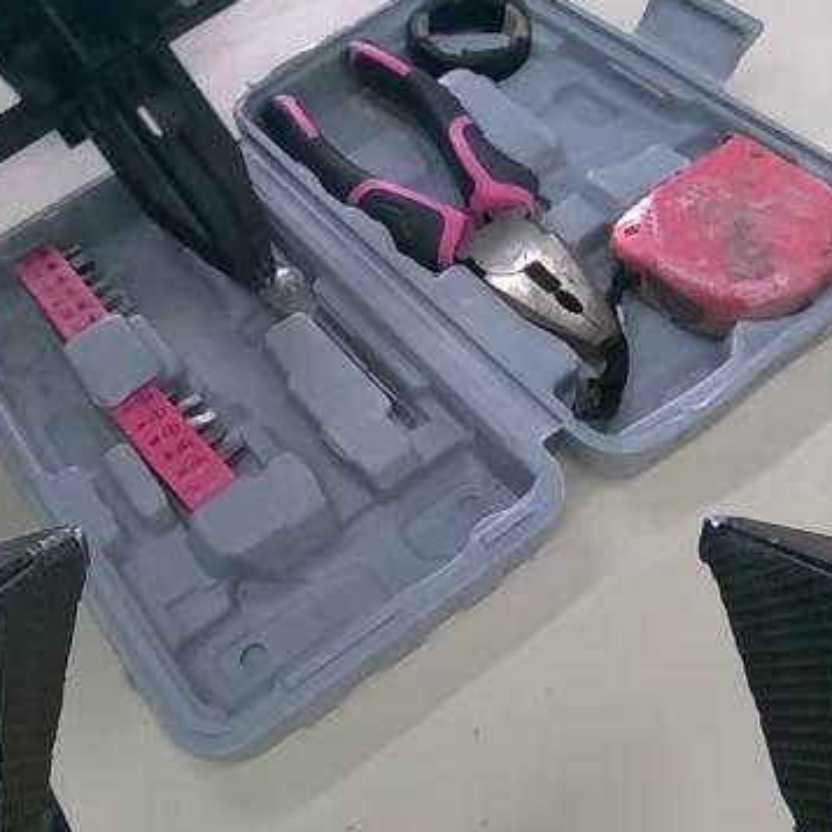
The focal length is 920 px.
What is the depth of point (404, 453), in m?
0.251
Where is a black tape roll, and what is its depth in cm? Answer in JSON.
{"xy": [467, 24], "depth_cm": 34.6}
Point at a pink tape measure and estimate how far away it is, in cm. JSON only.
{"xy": [751, 217], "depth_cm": 26.2}
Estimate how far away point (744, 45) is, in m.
0.284
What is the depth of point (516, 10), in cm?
33.8
